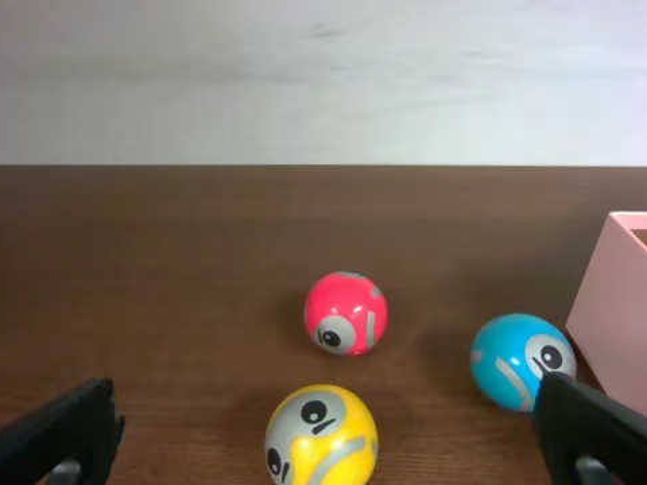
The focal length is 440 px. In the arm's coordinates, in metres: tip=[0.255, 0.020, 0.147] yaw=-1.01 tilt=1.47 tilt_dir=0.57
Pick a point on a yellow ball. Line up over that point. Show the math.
Yellow ball: pixel (322, 435)
Where the gripper would land: below the image
Offset right in the image: about -0.004 m
Offset up in the image: about 0.061 m
Image right, in the arm's axes = (cos(yaw), sin(yaw)) = (cos(-1.01), sin(-1.01)) = (0.532, -0.847)
Image up, in the arm's axes = (-sin(yaw), cos(yaw)) = (0.847, 0.532)
Move = offset right * image right + offset up * image up = -0.004 * (0.532, -0.847) + 0.061 * (0.847, 0.532) = (0.050, 0.036) m
Target = tip + move = (0.255, 0.020) + (0.050, 0.036) = (0.305, 0.056) m
Length of the move = sqrt(0.050^2 + 0.036^2) = 0.062 m
Lined up before the move (within 0.02 m)? 0.062 >= 0.02, so no
